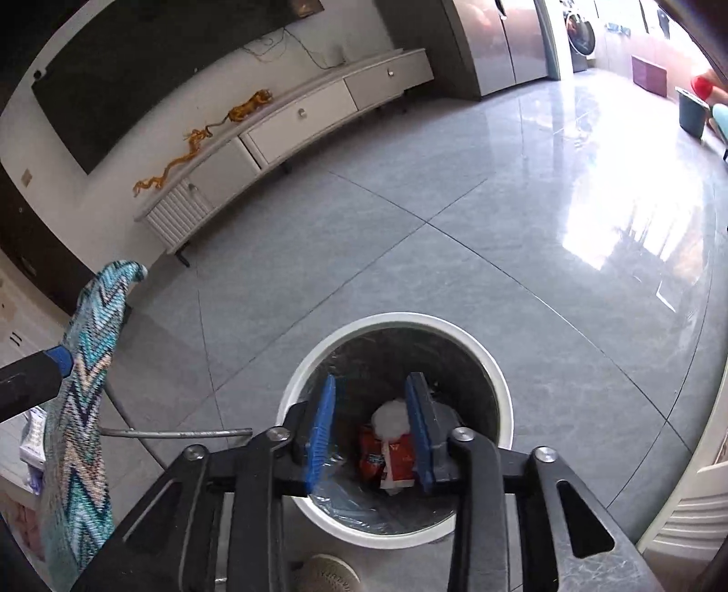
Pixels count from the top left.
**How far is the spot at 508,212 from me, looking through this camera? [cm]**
67.7 centimetres

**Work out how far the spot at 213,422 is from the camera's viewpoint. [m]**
0.641 metres

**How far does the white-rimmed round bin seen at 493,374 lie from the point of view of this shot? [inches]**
9.1 inches

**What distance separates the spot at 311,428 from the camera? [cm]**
8.0 centimetres

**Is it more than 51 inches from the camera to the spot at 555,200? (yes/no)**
no

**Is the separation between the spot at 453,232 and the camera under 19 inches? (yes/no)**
no

